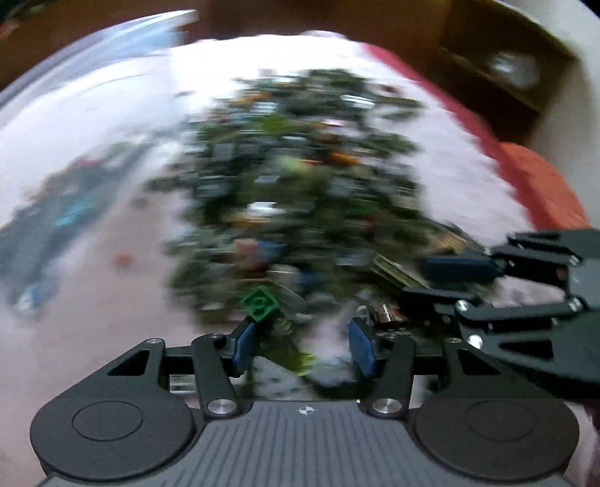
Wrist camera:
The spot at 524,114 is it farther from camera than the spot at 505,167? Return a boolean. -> true
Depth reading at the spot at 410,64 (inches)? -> 41.3 inches
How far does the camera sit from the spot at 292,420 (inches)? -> 2.1 inches
